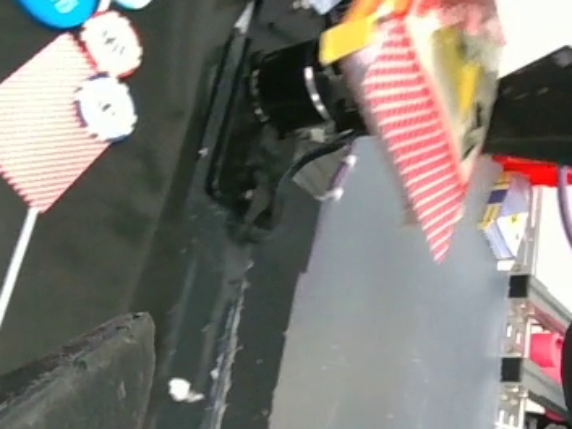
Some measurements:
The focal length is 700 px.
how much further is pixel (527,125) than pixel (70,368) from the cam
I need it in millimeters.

113 millimeters

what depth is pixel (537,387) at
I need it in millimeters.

852 millimeters

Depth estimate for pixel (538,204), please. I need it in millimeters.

919 millimeters

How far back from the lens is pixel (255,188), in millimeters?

512 millimeters

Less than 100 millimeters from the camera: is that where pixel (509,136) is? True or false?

False

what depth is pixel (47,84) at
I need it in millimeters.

406 millimeters

